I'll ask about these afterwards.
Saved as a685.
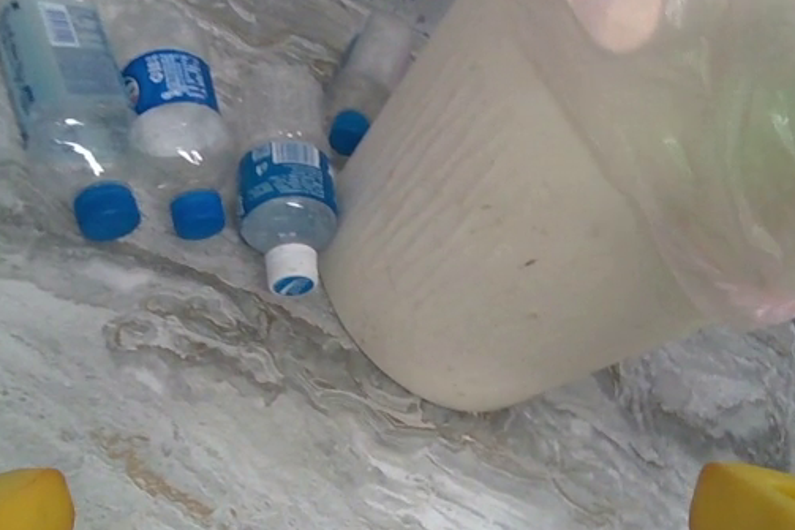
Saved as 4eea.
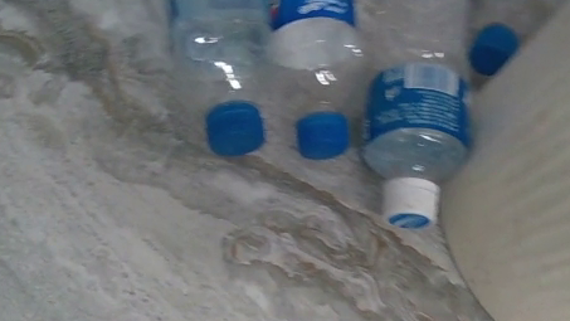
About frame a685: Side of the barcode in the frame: left.
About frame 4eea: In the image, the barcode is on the right.
